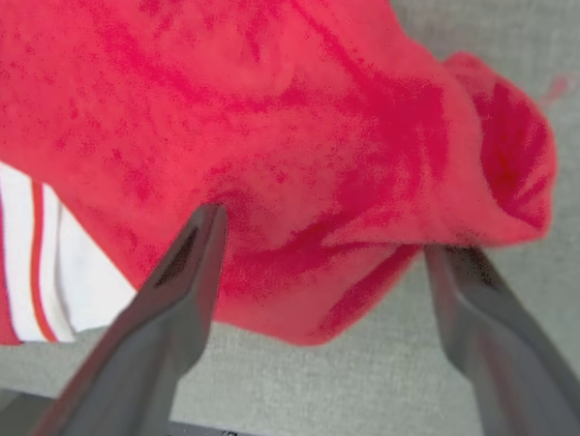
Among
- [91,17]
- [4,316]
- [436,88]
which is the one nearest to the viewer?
[436,88]

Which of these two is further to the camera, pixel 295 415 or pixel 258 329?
pixel 295 415

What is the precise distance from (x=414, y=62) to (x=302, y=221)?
0.156 ft

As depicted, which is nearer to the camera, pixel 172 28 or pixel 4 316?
pixel 172 28

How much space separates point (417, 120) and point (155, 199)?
0.07 meters

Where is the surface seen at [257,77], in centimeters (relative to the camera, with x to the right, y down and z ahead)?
(-0.8, -3.5, 12.6)

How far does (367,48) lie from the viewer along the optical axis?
0.12 metres

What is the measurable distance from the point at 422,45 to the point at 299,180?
4.6 cm

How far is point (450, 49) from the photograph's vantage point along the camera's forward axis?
0.12 meters

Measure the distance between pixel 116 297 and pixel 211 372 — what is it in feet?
0.14

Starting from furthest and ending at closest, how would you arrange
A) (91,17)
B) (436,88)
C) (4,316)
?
(4,316), (91,17), (436,88)

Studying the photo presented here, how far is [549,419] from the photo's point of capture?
65mm

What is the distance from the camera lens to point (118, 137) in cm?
14.0

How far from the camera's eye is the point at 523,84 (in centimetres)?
12.5

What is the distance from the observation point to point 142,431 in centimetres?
7.1

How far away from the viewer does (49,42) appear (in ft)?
0.45

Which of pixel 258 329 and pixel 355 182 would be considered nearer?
pixel 355 182

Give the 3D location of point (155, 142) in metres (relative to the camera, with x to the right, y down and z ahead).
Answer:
(-0.036, -0.021, 0.138)

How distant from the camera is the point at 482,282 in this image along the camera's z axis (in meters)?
0.09

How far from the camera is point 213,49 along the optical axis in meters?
0.13

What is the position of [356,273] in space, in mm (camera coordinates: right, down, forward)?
(17, 15, 134)

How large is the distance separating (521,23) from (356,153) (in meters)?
0.05

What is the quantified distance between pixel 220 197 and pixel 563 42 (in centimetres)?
9.5
